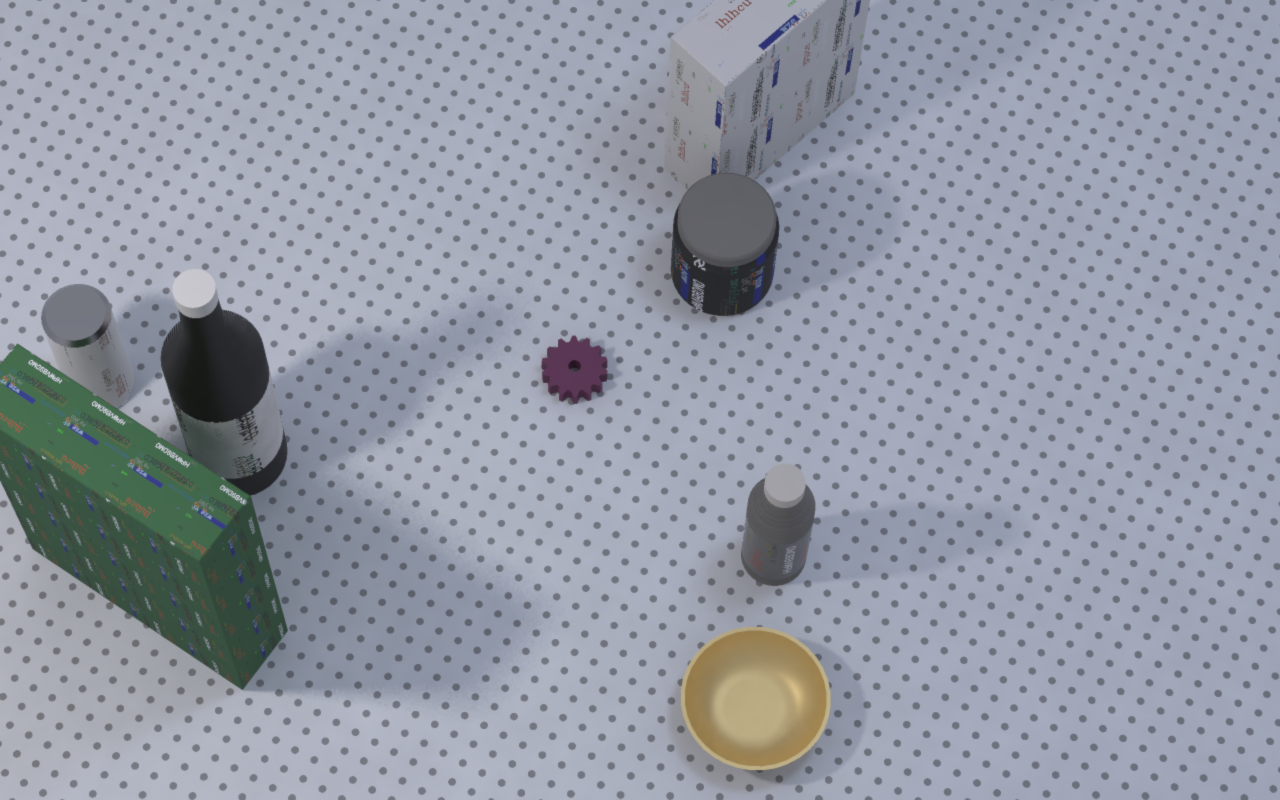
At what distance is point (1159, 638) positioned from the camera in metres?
2.351

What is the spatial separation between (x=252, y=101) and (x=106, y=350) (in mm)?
306

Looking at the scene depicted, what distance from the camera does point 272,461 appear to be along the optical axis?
7.737 ft

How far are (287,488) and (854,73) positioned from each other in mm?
575

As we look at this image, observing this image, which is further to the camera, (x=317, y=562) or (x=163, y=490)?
(x=317, y=562)

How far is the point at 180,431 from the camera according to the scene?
2.407m

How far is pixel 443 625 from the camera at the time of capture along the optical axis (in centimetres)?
234.6

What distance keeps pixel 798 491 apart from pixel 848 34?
1.333 feet

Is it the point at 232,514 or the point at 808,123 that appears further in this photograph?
the point at 808,123

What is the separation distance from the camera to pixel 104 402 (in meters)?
2.109

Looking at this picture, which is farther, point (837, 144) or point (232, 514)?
point (837, 144)

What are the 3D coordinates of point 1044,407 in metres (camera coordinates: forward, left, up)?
(2.427, -0.322, -0.006)

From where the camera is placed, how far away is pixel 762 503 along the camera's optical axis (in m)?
2.254

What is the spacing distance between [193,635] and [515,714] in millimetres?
251

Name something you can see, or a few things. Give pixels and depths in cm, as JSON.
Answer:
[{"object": "bottle", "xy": [222, 388], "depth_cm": 220.7}]

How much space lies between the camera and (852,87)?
8.270 feet

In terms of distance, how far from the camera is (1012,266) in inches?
97.48

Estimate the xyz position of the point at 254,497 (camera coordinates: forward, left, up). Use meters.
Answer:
(2.386, 0.302, -0.076)
